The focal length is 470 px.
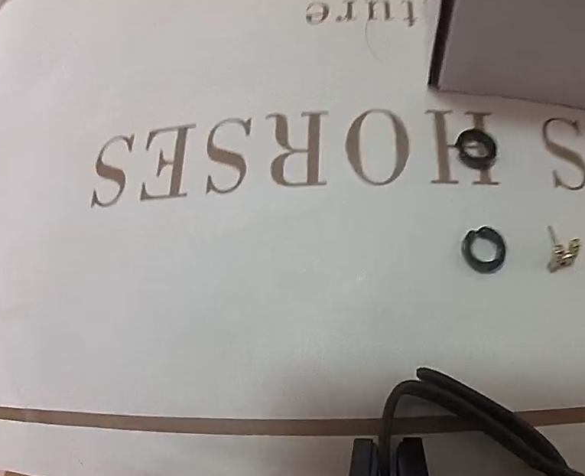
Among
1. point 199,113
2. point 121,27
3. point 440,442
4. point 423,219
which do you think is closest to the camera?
point 440,442

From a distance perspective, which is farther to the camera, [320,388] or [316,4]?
[316,4]

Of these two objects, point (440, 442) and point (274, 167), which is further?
point (274, 167)

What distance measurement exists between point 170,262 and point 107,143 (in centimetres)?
5.9

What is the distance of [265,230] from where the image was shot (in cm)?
14.7

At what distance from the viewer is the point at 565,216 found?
0.133 m

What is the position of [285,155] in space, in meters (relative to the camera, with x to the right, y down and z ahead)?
(-0.003, -0.027, 0.154)

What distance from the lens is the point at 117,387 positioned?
140 mm

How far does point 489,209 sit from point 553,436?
73 millimetres

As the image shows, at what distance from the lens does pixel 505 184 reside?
0.139 m

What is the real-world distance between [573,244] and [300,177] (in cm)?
9.0

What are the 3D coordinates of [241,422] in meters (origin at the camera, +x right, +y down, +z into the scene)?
(-0.016, 0.053, 0.130)

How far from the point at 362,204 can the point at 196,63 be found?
0.293 ft

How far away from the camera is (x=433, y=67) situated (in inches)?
5.74

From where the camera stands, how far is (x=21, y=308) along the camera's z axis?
0.156m

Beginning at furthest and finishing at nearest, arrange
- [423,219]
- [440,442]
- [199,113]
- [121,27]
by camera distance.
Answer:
1. [121,27]
2. [199,113]
3. [423,219]
4. [440,442]

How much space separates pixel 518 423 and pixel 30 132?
0.217 meters

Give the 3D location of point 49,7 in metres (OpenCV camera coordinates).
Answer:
(-0.137, -0.131, 0.211)

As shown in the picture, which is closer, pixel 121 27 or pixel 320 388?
pixel 320 388

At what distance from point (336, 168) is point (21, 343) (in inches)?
5.10

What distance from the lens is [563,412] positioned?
11.5cm

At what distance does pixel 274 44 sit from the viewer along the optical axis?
0.170 m

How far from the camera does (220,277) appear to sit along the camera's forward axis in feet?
0.475
